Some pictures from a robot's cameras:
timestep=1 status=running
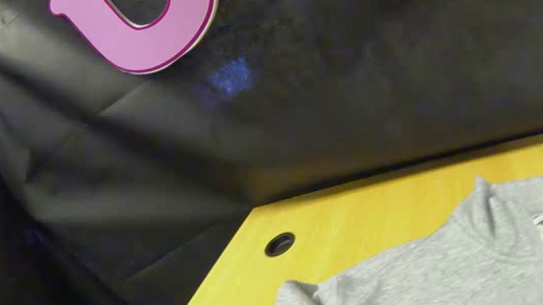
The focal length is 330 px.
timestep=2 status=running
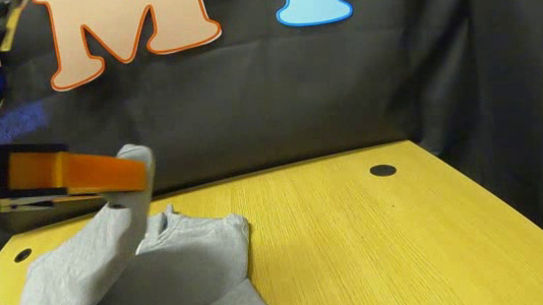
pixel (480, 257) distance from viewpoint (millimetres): 335
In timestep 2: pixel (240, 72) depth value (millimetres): 685
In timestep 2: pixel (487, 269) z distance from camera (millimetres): 311
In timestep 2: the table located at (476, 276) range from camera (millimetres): 307
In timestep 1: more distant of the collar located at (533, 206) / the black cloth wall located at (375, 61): black cloth wall
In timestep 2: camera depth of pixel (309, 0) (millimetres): 678
